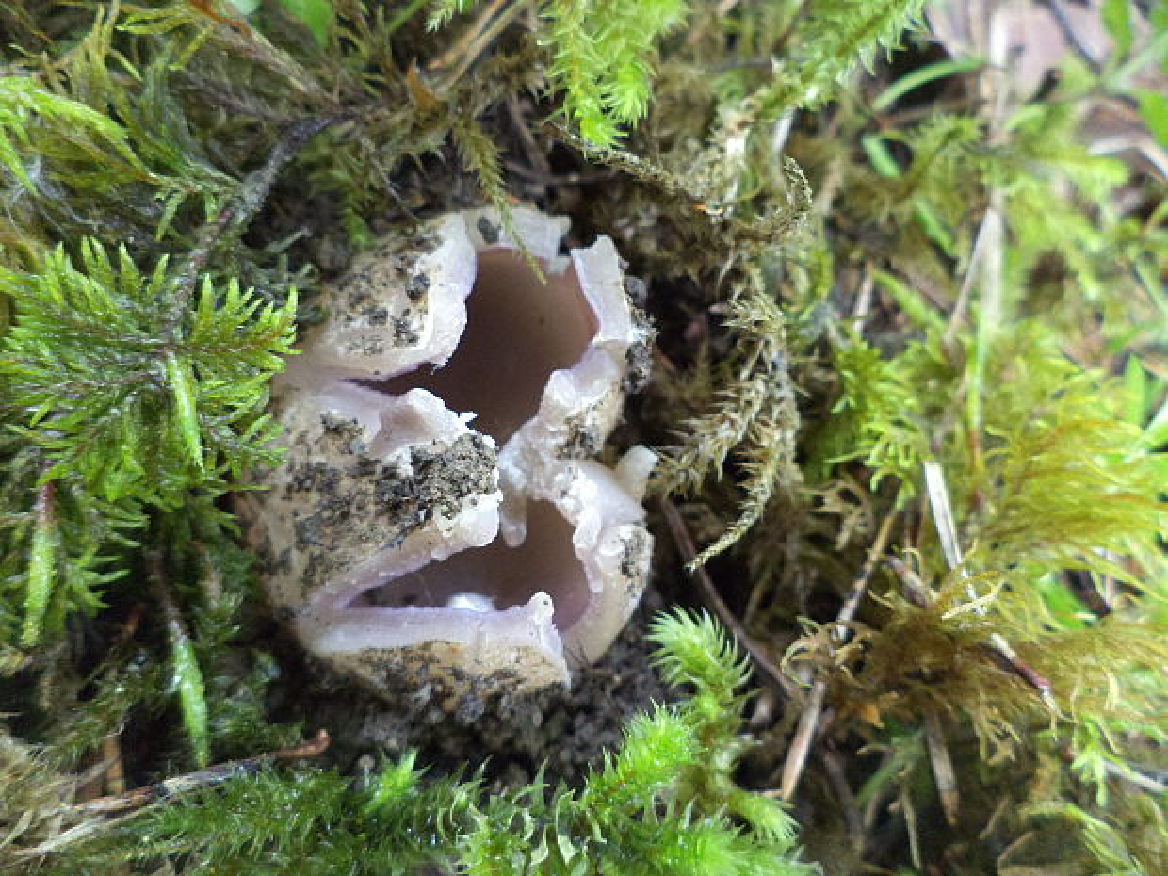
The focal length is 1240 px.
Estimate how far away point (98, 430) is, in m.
0.142
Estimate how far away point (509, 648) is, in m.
0.156
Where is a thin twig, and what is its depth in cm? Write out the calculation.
Location: (162, 794)
Opposite edges: (16, 854), (324, 737)
Size in pixels = √((324 - 16)² + (854 - 737)²) = 329 px
Real size ≈ 3.9 cm
Depth = focal length × real size / size in pixels = 1240 × 3.9 / 329 = 14.7 cm
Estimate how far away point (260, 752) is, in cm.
15.6
